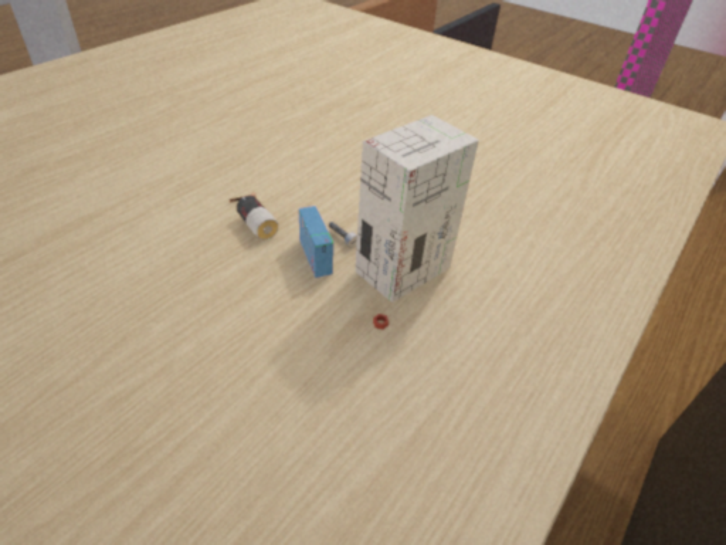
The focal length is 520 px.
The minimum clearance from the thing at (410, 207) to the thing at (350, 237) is 0.036 meters.
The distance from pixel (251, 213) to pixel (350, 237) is 0.133 meters.
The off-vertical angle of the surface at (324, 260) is 0°.
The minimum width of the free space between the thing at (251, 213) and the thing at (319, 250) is 0.029 meters.
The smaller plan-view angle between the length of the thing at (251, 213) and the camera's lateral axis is 55°.
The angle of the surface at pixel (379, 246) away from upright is 0°.
